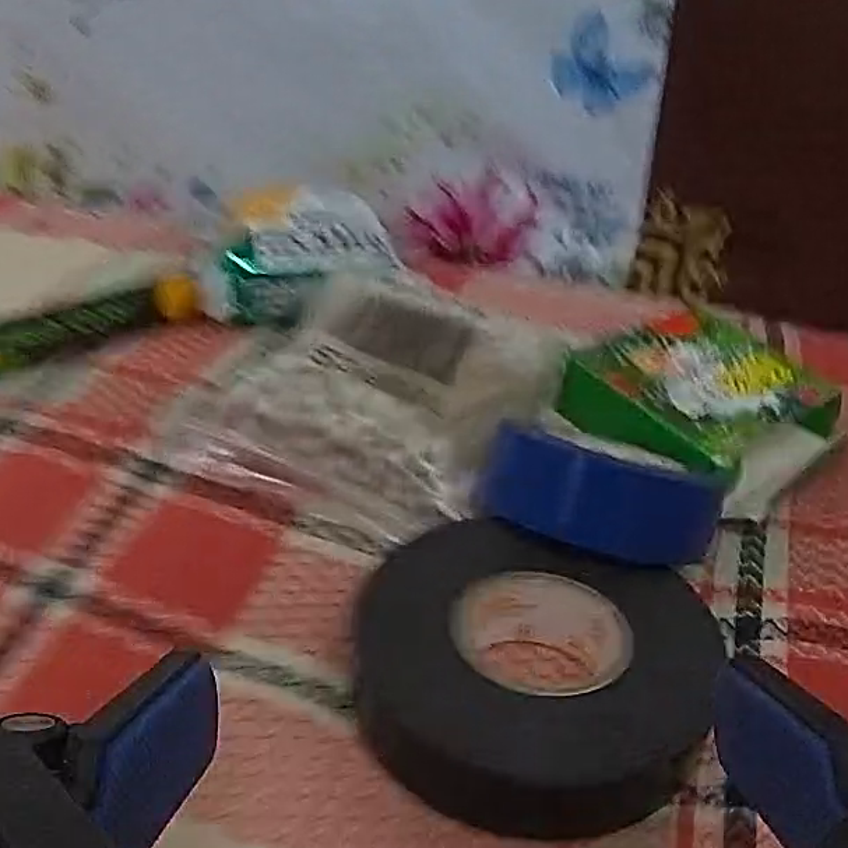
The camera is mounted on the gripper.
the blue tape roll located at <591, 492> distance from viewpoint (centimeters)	21.3
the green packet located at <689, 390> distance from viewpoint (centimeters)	26.8
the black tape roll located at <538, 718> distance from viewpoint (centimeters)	17.6
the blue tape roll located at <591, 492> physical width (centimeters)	2.1
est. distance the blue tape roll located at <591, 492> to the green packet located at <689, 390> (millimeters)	68
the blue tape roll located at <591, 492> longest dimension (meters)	0.052
